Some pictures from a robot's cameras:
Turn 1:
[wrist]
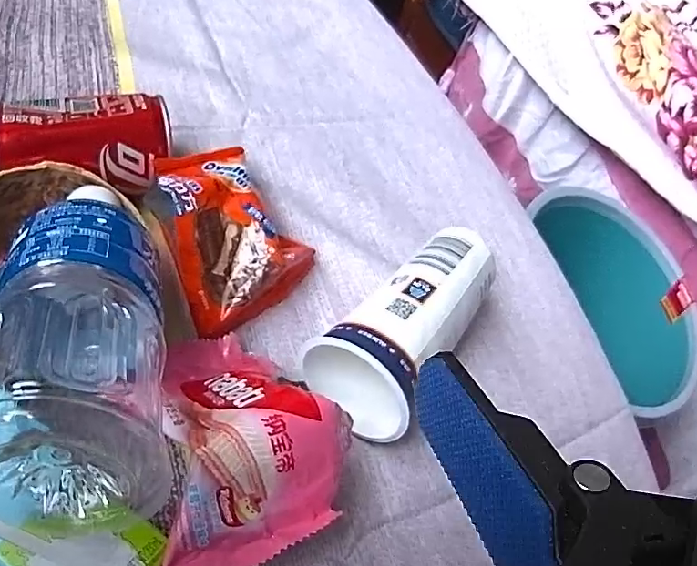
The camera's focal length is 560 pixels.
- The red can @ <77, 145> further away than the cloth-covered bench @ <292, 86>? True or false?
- false
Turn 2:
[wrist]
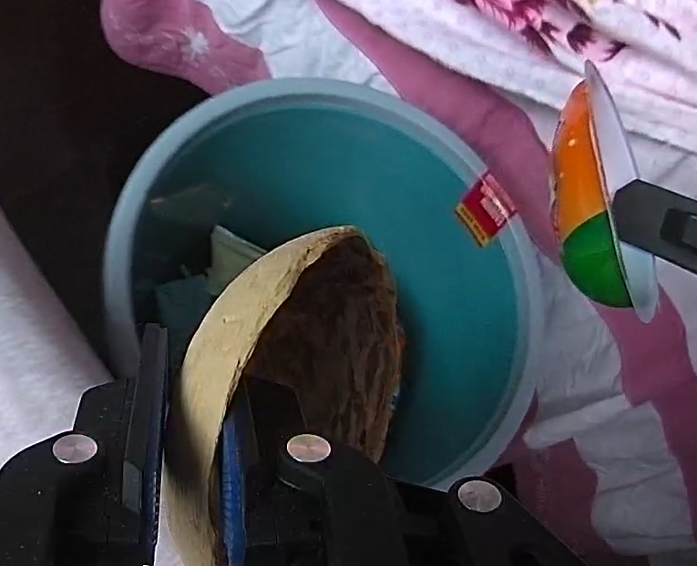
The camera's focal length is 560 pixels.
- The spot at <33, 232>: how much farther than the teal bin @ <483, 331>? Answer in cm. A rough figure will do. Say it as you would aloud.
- thirty-three centimetres
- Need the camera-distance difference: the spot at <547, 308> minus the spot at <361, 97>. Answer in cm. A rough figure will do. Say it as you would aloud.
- eleven centimetres
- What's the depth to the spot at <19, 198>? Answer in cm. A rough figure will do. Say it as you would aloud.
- sixty-eight centimetres
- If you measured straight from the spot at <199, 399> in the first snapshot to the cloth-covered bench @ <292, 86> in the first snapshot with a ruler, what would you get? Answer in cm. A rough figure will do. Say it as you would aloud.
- twenty-seven centimetres
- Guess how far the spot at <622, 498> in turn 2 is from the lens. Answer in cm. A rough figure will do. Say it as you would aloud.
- forty-seven centimetres
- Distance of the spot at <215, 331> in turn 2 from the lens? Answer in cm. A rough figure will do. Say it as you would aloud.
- ten centimetres
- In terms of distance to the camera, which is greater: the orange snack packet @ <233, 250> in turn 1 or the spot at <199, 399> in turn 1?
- the orange snack packet @ <233, 250> in turn 1
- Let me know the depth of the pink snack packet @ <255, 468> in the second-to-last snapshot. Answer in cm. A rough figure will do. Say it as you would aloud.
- eighteen centimetres
